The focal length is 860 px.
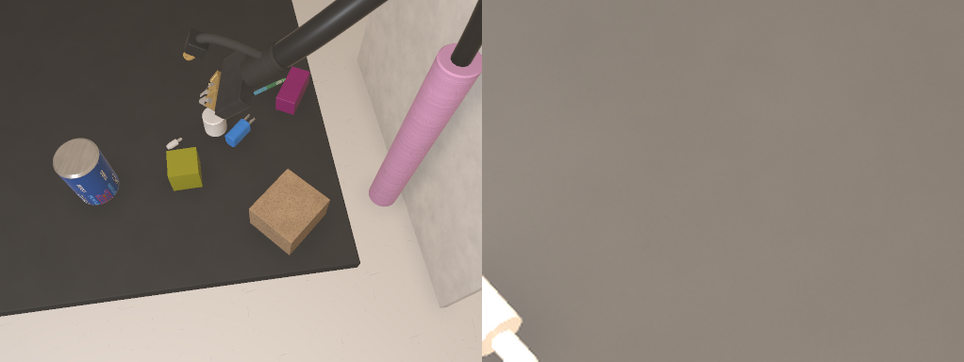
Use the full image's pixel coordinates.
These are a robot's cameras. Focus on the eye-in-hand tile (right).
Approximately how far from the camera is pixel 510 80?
9.16 inches

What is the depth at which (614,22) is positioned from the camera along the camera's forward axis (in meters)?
0.242

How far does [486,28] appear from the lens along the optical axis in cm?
24.0

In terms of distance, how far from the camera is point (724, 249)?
212 millimetres

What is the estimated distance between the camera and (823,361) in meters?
0.200
